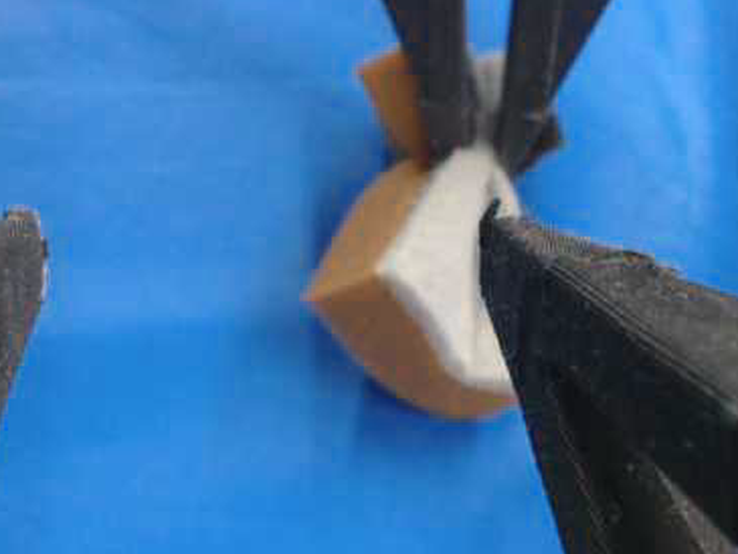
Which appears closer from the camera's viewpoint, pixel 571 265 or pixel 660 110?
pixel 571 265

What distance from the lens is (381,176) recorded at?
35.5cm

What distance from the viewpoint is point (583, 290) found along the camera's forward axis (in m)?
0.13

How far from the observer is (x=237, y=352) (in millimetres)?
349

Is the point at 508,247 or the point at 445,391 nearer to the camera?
the point at 508,247

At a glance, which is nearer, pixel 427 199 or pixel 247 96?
pixel 427 199

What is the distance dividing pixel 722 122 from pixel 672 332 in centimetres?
28.7

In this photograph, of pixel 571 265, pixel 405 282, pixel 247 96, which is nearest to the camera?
pixel 571 265

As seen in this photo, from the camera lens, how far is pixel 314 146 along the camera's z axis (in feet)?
1.24

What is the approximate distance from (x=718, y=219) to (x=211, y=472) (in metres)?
0.16

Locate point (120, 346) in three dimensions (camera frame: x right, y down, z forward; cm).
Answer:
(-6.8, 1.9, 34.9)

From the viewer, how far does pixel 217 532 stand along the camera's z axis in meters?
0.33

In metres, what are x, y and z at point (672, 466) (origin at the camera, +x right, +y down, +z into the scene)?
(0.024, 0.015, 0.108)

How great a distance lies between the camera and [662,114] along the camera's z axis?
1.275ft

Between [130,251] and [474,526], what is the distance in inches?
4.76

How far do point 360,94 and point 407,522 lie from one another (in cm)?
13.0

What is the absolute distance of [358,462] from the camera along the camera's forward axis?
0.34m

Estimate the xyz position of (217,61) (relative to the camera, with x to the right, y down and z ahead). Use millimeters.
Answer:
(-46, -66, 391)

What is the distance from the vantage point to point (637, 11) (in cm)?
40.5

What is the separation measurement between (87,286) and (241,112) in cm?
7.1

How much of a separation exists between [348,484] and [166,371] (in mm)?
58

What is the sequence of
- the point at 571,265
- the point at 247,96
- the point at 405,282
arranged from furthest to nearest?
the point at 247,96 → the point at 405,282 → the point at 571,265

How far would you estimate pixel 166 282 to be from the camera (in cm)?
35.9
